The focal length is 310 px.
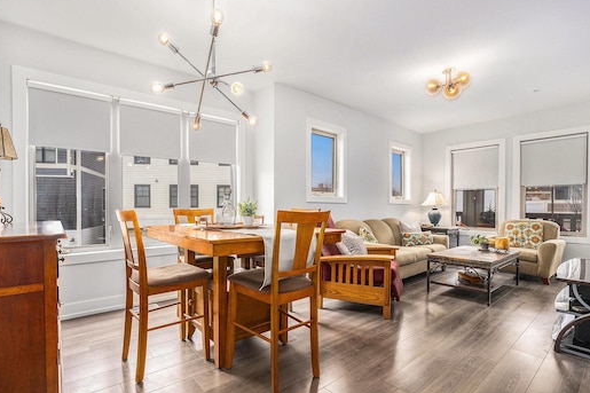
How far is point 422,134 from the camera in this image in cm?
725

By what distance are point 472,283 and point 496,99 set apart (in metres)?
2.94

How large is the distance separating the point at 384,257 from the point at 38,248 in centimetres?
276

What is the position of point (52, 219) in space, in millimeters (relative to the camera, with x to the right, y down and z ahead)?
(-2445, 233, 2944)

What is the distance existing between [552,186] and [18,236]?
7169 millimetres

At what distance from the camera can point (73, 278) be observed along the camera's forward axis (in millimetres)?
2949

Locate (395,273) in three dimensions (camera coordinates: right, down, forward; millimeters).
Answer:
(1094, 848, 3412)

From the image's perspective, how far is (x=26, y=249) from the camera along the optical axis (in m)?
1.33

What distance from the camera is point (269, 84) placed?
4.27m

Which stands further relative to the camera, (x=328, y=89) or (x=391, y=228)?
(x=391, y=228)

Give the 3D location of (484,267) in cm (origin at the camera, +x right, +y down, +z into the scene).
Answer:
(216, 82, 364)

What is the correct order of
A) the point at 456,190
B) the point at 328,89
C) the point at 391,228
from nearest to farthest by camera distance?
the point at 328,89 < the point at 391,228 < the point at 456,190

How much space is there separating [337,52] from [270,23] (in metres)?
0.90

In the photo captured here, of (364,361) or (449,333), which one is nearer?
(364,361)

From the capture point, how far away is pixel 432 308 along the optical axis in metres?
3.38

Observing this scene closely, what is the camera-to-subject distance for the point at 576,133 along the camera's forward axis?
17.6 ft

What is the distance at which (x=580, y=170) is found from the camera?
5.35 meters

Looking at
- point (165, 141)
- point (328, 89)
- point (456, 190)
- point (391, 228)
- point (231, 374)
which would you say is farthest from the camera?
point (456, 190)

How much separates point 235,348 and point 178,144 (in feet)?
8.40

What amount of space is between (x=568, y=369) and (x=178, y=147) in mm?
4133

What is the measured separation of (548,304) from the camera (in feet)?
11.8

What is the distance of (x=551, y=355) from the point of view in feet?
7.73

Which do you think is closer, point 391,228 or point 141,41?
point 141,41
